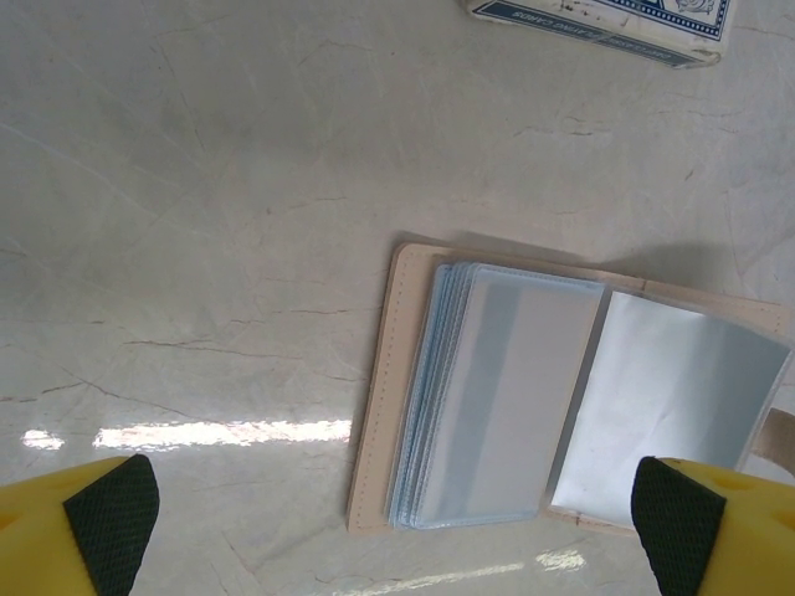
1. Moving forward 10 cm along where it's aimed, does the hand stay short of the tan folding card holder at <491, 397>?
No.
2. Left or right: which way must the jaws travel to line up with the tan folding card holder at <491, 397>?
Right.
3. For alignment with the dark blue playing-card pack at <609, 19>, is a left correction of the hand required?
No.
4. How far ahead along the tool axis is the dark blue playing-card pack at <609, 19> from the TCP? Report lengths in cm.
9.2 cm.
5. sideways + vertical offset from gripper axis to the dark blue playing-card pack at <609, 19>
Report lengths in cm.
Right by 6.2 cm; up by 8.4 cm.
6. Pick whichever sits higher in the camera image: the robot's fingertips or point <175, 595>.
The robot's fingertips.
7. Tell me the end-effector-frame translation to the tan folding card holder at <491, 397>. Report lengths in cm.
Right by 3.4 cm; down by 3.3 cm; forward by 7.0 cm.
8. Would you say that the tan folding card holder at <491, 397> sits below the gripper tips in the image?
No.
